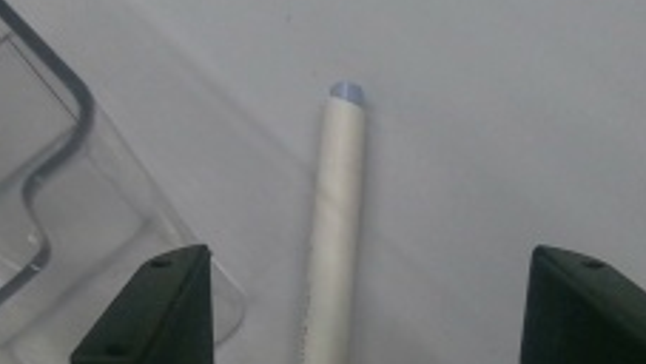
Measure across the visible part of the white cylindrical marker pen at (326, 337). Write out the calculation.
Actual span ≈ 1.2 cm
Opposite edges: (302, 335), (347, 340)
Span in the image = √((347 - 302)² + (340 - 335)²) = 45 px
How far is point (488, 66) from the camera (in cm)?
19.1
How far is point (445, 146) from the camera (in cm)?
18.4
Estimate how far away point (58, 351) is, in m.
0.174
